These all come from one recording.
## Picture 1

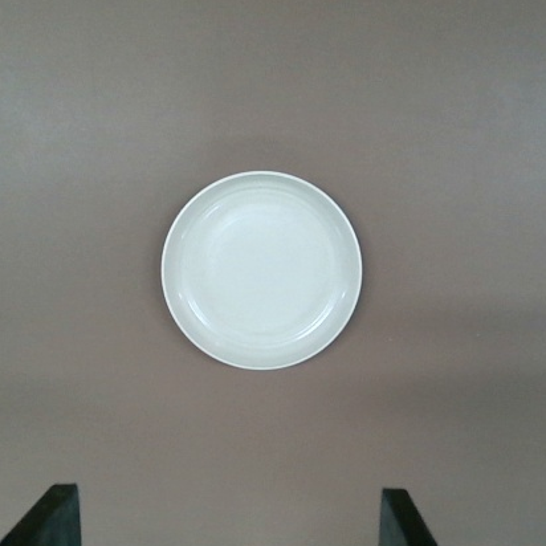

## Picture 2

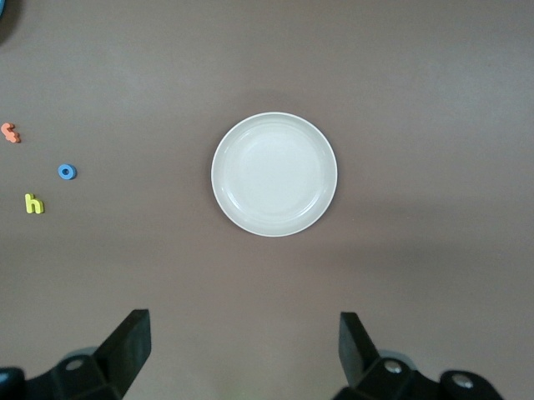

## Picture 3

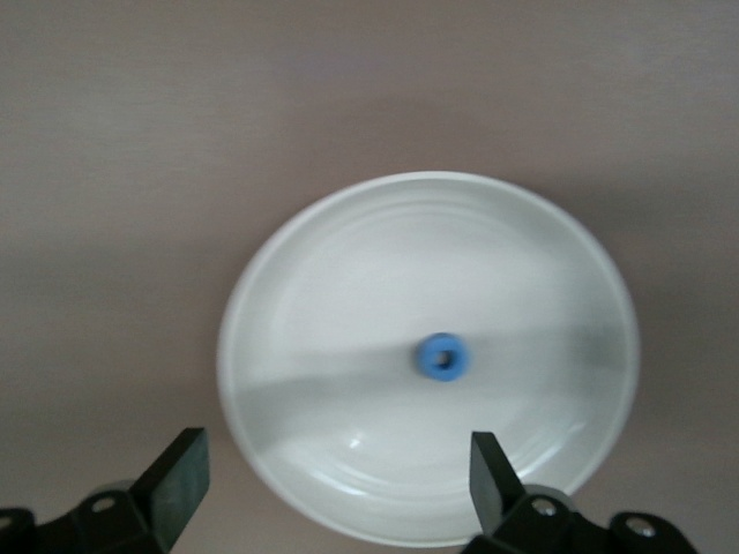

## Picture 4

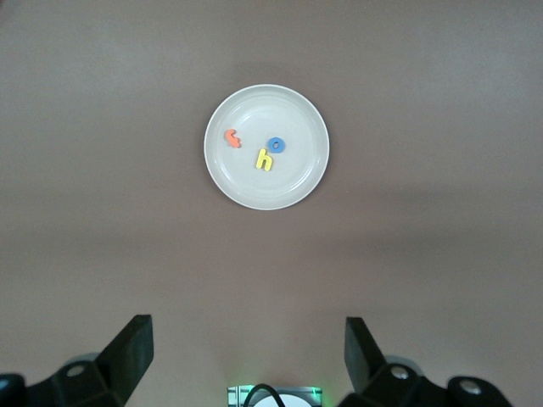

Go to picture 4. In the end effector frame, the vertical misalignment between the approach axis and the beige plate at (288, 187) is 1.7 inches up.
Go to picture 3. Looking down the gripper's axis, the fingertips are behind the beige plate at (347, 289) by 2.6 inches.
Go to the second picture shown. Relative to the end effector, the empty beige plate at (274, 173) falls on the right.
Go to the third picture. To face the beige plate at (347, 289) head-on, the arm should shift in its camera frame up.
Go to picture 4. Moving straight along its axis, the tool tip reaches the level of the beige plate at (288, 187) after 15.7 inches.
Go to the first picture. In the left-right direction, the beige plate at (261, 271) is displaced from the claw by 0.3 inches right.
